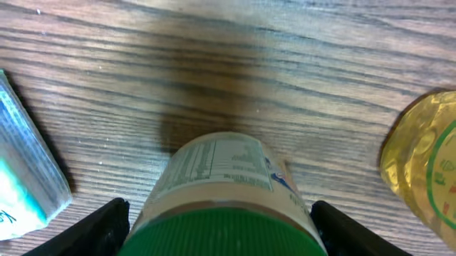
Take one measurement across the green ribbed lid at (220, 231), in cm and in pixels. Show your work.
True span ≈ 4.8 cm
Edge pixels: (137, 231), (302, 231)
Span in pixels = 302 − 137 = 165 px
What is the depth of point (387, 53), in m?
0.10
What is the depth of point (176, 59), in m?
0.11
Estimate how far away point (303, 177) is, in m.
0.12
